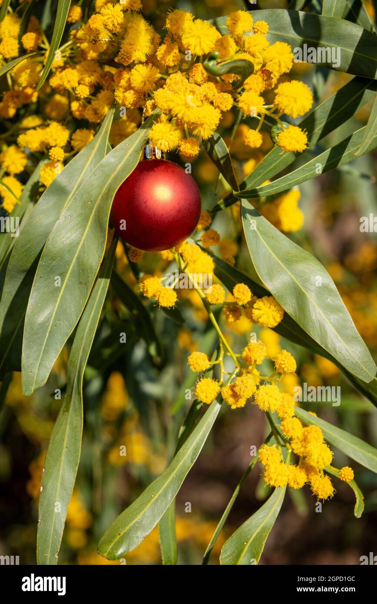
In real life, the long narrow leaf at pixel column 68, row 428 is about 4.4 inches long.
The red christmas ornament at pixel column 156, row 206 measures 1.1 inches across.
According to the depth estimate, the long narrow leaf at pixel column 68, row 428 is 11.0 inches from the camera.
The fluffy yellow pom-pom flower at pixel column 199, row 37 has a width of 0.5 inches.
